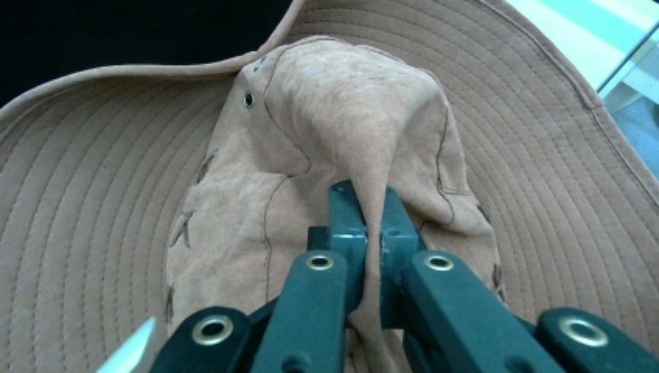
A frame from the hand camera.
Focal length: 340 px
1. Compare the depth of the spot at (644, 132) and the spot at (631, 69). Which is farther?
the spot at (644, 132)
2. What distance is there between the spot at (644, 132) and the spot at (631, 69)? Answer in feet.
about 2.1 feet
